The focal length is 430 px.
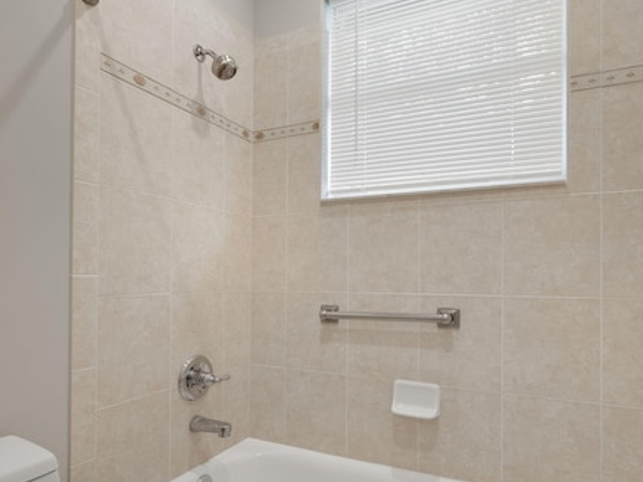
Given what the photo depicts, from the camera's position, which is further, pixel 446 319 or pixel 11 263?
pixel 446 319

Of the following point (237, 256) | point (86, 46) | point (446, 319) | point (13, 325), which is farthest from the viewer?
point (237, 256)

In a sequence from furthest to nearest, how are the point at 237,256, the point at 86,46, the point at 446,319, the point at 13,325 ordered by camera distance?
1. the point at 237,256
2. the point at 446,319
3. the point at 86,46
4. the point at 13,325

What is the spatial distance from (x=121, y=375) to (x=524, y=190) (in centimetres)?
147

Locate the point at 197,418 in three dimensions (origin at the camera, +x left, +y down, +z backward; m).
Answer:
(0.47, 0.67, -1.58)

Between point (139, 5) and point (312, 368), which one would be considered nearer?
point (139, 5)

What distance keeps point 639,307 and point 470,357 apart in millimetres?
539

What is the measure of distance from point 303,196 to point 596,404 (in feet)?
4.30

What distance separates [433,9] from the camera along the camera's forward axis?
5.72ft

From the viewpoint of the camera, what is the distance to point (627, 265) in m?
1.35

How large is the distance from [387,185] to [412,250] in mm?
293

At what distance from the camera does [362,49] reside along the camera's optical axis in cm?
187

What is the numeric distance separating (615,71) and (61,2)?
1656 mm

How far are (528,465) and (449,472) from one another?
28 centimetres

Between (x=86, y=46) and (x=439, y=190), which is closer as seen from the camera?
(x=86, y=46)

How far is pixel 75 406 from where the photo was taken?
1.17 m

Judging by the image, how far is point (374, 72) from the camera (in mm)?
1837

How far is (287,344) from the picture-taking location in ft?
6.07

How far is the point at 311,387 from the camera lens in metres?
1.79

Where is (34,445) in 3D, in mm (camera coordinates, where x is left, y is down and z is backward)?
(666, 478, -965)

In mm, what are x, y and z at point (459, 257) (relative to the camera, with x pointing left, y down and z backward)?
(-506, 67, -1576)

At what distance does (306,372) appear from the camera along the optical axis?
180cm

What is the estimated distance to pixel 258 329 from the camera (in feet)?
6.29
